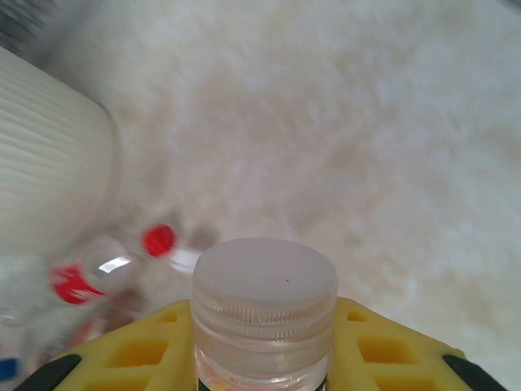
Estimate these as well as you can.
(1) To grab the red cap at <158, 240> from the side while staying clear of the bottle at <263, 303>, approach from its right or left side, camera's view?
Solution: Left.
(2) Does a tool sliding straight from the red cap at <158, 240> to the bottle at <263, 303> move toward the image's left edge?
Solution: No.
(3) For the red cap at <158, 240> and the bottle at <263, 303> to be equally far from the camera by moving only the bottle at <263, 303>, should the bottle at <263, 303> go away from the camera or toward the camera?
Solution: Away from the camera.
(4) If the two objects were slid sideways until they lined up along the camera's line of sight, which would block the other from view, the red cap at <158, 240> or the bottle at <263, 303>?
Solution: The bottle.
